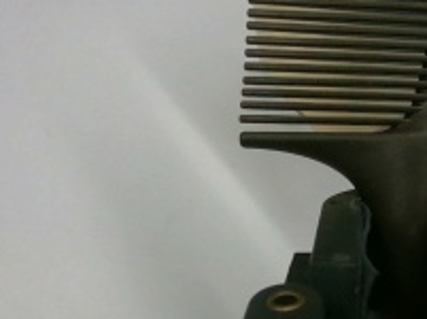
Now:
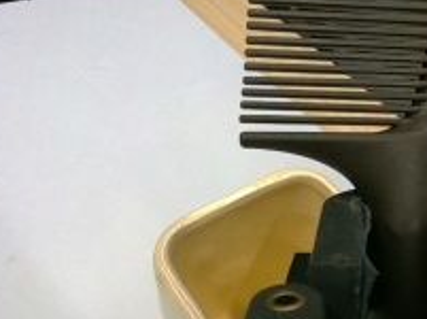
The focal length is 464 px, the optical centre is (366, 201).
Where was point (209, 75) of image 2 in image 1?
out of view
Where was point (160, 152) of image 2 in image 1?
out of view
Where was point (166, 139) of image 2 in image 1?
out of view
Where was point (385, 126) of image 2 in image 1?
moved
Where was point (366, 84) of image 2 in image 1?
moved
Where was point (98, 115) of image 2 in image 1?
out of view
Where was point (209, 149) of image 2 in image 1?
out of view
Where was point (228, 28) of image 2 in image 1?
out of view
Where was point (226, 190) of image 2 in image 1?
out of view
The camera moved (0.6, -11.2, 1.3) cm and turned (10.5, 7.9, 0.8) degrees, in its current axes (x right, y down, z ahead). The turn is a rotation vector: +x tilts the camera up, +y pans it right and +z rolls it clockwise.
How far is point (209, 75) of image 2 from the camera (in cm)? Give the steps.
Same point in image 1: out of view, so can't triangulate
Depth ≈ 39.8 cm
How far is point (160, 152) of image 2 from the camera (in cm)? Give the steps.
Same point in image 1: out of view, so can't triangulate
Depth ≈ 33.3 cm
